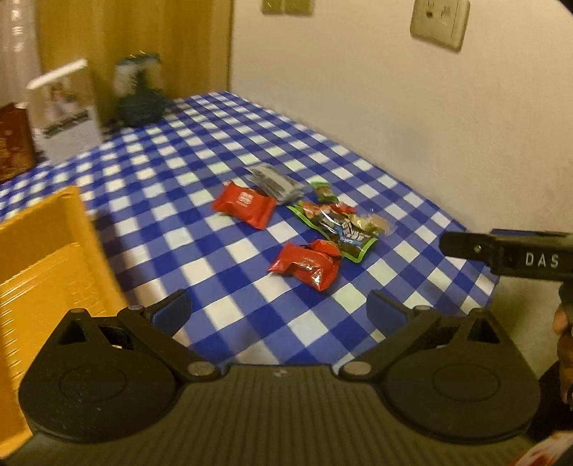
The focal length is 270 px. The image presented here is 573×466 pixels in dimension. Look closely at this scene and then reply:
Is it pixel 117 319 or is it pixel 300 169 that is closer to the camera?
pixel 117 319

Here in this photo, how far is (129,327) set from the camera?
0.244ft

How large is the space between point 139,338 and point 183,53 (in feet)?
2.381

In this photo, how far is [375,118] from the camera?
1.363ft

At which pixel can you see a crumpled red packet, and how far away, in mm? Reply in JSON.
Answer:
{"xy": [308, 264], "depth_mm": 246}

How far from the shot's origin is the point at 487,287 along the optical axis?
266 millimetres

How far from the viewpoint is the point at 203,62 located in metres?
0.618

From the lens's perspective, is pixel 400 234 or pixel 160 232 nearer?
pixel 160 232

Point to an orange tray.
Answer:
(39, 265)

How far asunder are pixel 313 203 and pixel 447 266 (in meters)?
0.200

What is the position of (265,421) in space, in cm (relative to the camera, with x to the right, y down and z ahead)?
(-0.3, 3.9, 4.4)

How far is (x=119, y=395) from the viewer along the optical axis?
44 mm

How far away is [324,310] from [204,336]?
11.3 cm

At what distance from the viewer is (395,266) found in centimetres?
28.8

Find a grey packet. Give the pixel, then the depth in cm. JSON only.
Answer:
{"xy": [274, 181], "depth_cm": 35.4}

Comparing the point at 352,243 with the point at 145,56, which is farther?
the point at 145,56

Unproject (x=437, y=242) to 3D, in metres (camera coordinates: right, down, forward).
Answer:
(0.217, 0.021, 0.321)

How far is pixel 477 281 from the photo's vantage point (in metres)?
0.273

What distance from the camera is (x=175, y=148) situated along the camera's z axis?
45.0cm

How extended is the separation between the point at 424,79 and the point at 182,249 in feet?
1.339

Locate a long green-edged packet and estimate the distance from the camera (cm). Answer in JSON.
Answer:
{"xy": [335, 228], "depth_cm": 30.1}

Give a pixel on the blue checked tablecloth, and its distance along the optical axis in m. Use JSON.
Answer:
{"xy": [150, 201], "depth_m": 0.338}

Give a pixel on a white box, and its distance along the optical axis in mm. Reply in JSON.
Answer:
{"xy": [64, 111], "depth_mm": 355}
